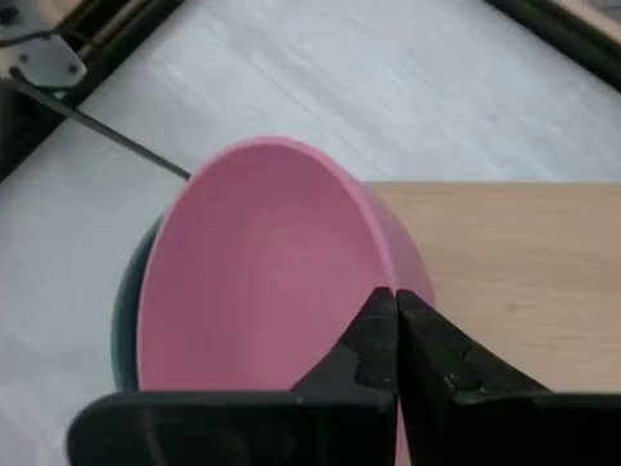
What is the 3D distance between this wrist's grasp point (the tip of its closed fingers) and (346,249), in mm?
63

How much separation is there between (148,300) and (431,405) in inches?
6.12

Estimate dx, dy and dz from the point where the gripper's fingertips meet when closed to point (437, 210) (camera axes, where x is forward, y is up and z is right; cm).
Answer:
(16.2, 3.4, 6.2)

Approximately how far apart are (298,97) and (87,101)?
9.18 inches

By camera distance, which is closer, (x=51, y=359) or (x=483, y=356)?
(x=483, y=356)

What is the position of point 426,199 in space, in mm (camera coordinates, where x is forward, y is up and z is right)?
(274, 22, 78)

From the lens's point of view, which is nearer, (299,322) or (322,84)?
(299,322)

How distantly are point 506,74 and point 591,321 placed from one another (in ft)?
0.66

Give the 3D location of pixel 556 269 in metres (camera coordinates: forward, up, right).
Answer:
(0.236, -0.022, 0.147)

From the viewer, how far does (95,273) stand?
39.9 centimetres

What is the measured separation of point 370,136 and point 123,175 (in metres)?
0.24

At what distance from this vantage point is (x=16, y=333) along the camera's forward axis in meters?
0.41

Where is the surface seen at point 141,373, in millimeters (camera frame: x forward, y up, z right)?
(186, -60, -72)

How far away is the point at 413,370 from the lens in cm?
7.7

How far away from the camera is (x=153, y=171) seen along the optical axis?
408 millimetres

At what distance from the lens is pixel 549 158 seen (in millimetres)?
292

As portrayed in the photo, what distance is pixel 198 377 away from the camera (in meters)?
0.19

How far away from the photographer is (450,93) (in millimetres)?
331

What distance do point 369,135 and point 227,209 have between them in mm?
194

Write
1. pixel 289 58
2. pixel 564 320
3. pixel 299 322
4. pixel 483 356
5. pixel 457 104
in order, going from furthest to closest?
pixel 289 58 → pixel 457 104 → pixel 564 320 → pixel 299 322 → pixel 483 356

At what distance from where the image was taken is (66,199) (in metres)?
0.43

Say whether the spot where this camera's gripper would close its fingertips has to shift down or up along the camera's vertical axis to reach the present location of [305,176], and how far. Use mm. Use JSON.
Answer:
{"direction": "up", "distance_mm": 41}

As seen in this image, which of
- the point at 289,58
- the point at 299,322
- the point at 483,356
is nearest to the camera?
the point at 483,356

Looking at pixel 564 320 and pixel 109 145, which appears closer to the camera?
pixel 564 320

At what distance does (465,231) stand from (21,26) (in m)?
0.43

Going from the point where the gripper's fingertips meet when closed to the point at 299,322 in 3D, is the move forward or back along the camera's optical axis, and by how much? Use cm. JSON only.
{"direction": "forward", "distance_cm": 7.7}

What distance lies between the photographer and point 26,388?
39.0cm
